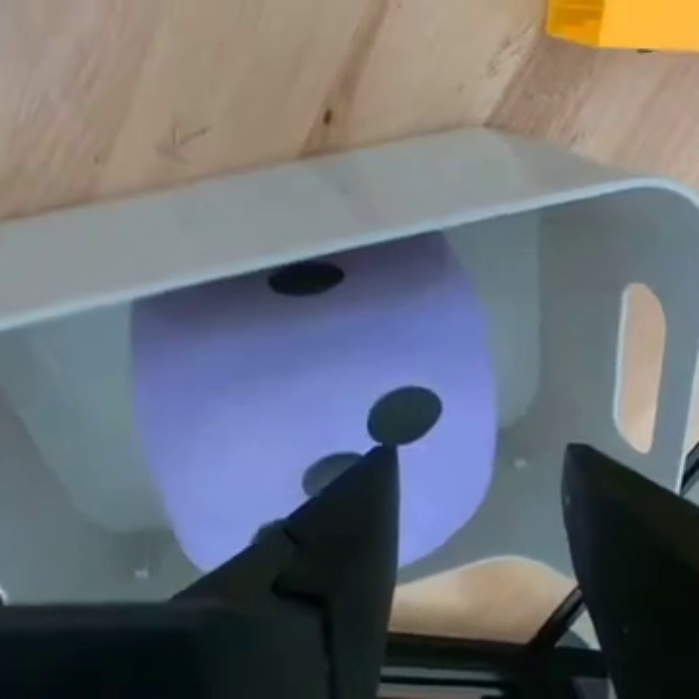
(1) If the two objects switched spots, which would shift left in the camera's view, the soft purple die @ <307, 360> or the yellow block @ <682, 32>?
Solution: the yellow block
(2) Viewing this image upside down (turned, not mirrored), which side of the yellow block @ <682, 32> is the soft purple die @ <307, 360> on, right or left?
Solution: right
